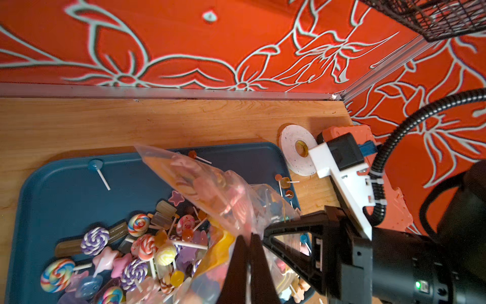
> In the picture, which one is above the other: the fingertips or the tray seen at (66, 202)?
the tray seen at (66, 202)
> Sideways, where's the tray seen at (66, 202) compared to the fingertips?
left: 21.6 centimetres
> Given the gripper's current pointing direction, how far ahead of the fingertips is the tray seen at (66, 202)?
9.3 centimetres
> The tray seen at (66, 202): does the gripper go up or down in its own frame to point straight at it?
down
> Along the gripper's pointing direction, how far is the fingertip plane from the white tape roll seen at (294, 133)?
32.8 centimetres
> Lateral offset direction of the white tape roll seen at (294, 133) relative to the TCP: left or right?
right
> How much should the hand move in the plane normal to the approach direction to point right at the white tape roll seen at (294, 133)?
right: 12.0 centimetres, down: 7.4 centimetres
